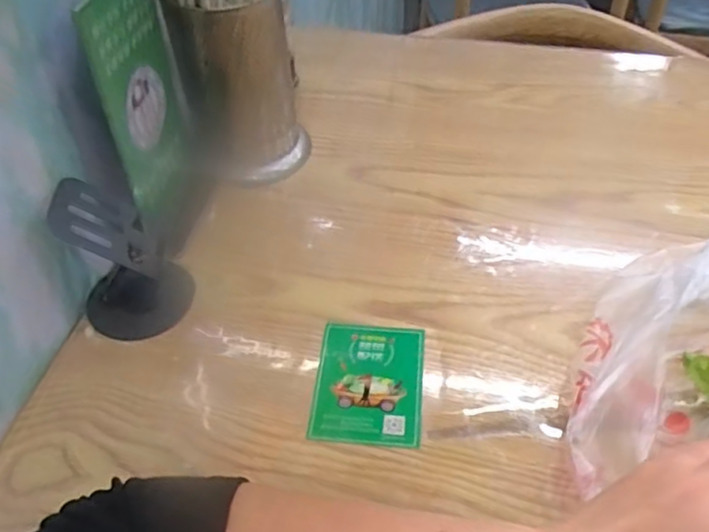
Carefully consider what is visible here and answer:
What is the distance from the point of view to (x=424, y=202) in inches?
22.88

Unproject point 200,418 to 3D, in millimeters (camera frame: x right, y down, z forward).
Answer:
(-102, 102, 419)

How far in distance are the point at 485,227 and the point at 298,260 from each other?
16.8 cm

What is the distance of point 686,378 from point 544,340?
0.327 ft

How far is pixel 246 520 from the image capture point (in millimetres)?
288

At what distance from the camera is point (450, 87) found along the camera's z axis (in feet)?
2.364

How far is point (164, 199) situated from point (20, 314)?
0.160 m

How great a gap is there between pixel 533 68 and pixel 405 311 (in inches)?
15.64

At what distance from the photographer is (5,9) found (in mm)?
391

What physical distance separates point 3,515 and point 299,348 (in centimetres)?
21.2

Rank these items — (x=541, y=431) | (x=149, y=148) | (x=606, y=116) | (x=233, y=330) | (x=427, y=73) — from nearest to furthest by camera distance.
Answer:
(x=541, y=431) → (x=233, y=330) → (x=149, y=148) → (x=606, y=116) → (x=427, y=73)

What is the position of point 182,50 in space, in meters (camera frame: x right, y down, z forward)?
(-0.139, -0.174, 0.527)

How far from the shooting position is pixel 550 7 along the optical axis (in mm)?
906

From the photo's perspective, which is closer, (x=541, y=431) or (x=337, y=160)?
(x=541, y=431)

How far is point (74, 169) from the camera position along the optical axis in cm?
47.7

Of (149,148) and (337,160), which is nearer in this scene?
(149,148)

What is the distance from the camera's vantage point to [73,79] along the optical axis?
0.465 metres

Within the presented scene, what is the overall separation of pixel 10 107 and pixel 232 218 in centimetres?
19.2

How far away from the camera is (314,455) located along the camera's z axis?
1.336 ft

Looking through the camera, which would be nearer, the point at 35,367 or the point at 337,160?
the point at 35,367

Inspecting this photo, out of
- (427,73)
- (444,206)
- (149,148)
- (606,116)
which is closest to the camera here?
(149,148)

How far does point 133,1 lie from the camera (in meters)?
0.463

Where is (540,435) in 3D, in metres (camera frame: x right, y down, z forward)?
(0.124, 0.113, 0.417)
